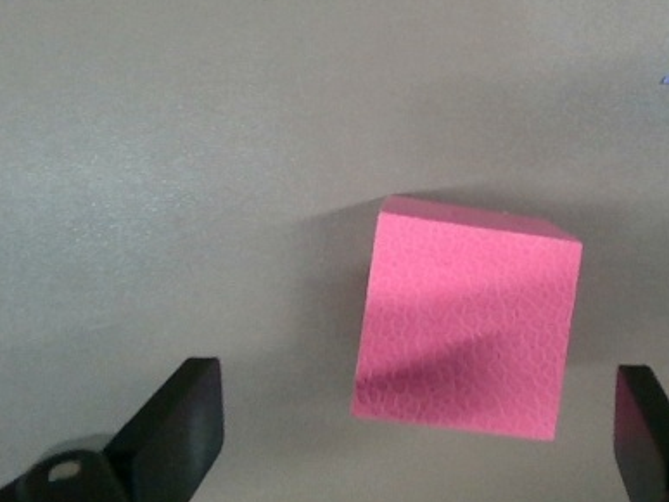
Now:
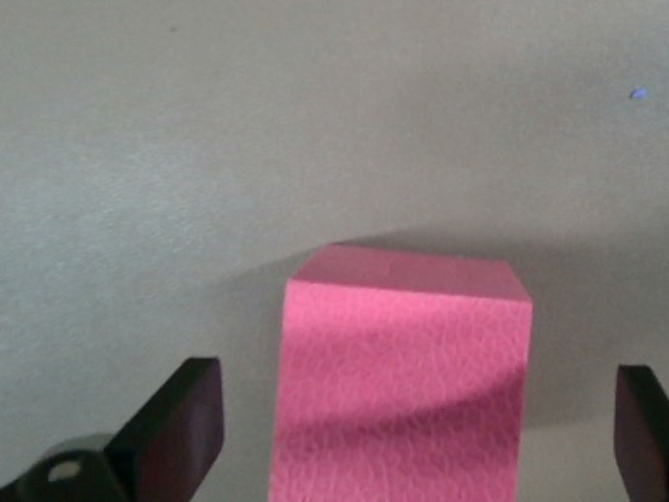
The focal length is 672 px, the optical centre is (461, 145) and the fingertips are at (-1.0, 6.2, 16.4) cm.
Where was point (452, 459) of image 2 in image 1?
[509, 369]
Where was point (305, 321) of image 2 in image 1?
[392, 246]
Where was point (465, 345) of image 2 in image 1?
[524, 275]
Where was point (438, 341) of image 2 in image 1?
[501, 271]
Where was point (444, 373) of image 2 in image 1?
[505, 297]
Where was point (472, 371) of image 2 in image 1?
[529, 297]
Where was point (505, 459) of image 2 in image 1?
[553, 372]
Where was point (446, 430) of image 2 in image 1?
[506, 344]
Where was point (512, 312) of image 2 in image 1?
[565, 250]
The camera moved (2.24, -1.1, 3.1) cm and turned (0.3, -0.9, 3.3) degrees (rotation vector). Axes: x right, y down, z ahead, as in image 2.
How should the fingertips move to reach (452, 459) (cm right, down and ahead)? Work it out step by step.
Match in image 1: (509, 369)
Lens distortion: small
Corrected for the turn = (509, 369) rotated by (-0.3, 0.9, -3.3) degrees = (533, 370)
Shift in y = 370 - 459 = -89 px
Pixels from centre = 370 - 145 = 225 px
Depth = (focal length * move down - pixels from centre * move ahead) / shift = (672 * (-1.1) - 225 * 3.1) / (-89) = (-739.2 - 697.5) / (-89) = -1436.7 / (-89) = 16.1 cm
Right of the camera = (x - centre x) * depth / focal length = (452 - 461) * 16.1 / 672 = -0.2 cm
Down from the camera = (y - centre y) * depth / focal length = (459 - 145) * 16.1 / 672 = 7.5 cm
Offset = (right, down, depth) - fingertips = (-0.2, 7.5, 16.1) - (-1.0, 6.2, 16.4) = (0.8, 1.3, -0.3) cm
Between the fingers? maybe
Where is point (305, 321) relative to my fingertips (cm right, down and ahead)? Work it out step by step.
Match in image 1: (392, 246)
Lens distortion: small
Corrected for the turn = (392, 246) rotated by (-0.3, 0.9, -3.3) degrees = (409, 253)
Shift in x = 409 - 305 = 104 px
Pixels from centre = 409 - 461 = -52 px
Depth = (focal length * move right - pixels from centre * move ahead) / shift = (672 * 2.24 - (-52) * 3.1) / 104 = (1505.28 - (-161.2)) / 104 = 1666.48 / 104 = 16.0 cm
Right of the camera = (x - centre x) * depth / focal length = (305 - 461) * 16.0 / 672 = -3.7 cm
Down from the camera = (y - centre y) * depth / focal length = (321 - 145) * 16.0 / 672 = 4.2 cm
Offset = (right, down, depth) - fingertips = (-3.7, 4.2, 16.0) - (-1.0, 6.2, 16.4) = (-2.7, -2.0, -0.4) cm
Between the fingers? no
